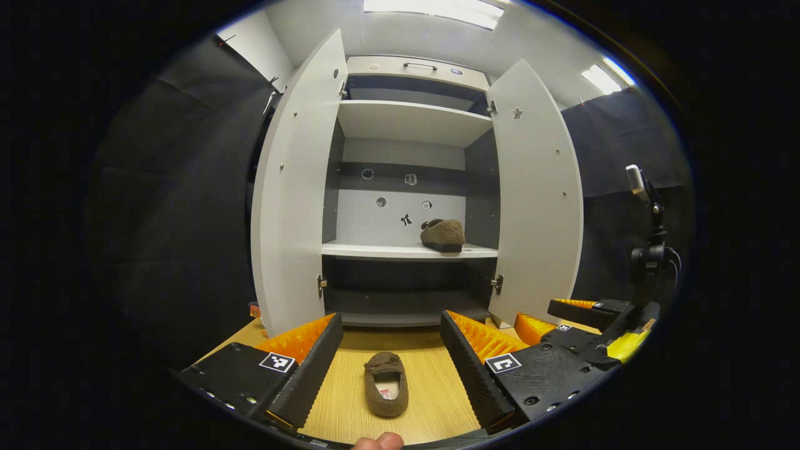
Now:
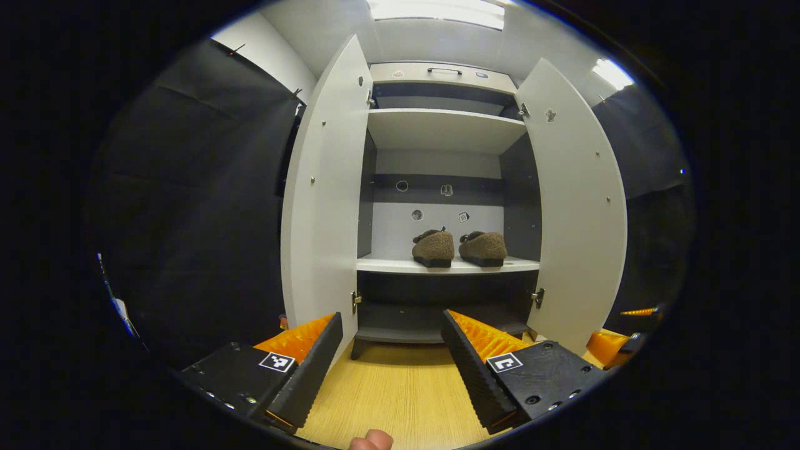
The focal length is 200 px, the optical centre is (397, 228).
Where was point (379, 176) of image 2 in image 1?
[345, 164]
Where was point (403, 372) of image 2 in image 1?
[371, 355]
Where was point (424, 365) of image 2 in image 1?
[391, 348]
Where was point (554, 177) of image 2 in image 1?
[513, 167]
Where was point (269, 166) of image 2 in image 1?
[240, 153]
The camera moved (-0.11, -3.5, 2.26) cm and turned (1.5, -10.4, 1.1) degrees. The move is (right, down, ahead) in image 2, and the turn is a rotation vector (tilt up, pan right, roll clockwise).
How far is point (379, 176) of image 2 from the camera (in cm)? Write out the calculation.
Match in image 1: (345, 164)
Lens distortion: too large to triangulate
Depth ≈ 68.8 cm
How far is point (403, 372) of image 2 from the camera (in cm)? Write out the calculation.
Match in image 1: (371, 355)
Lens distortion: too large to triangulate
Depth ≈ 38.3 cm
